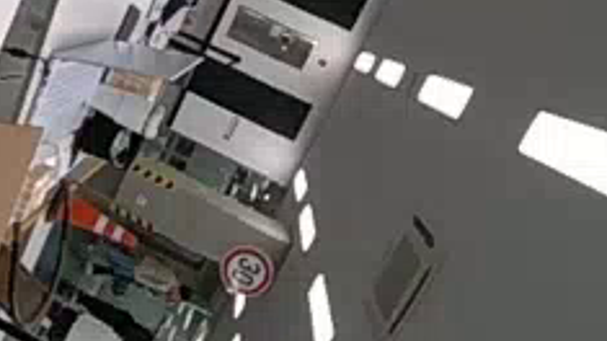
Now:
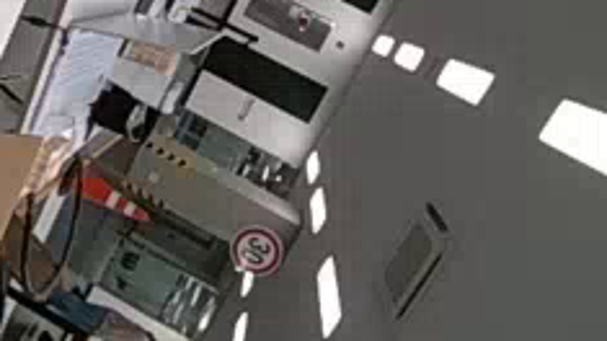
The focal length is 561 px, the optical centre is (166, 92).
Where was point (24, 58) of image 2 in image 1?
[4, 90]
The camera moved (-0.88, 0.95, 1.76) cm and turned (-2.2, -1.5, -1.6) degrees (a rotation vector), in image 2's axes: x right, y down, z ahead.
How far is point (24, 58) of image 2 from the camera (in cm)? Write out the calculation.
Same point in image 1: (4, 90)
Lens distortion: small
With the camera's turn undone = (4, 90) rotated by (2.2, 1.5, 1.6) degrees = (20, 64)
Parallax in y = 64 - 58 = 6 px, too small to triangulate
Estimated depth ≈ 274.6 cm
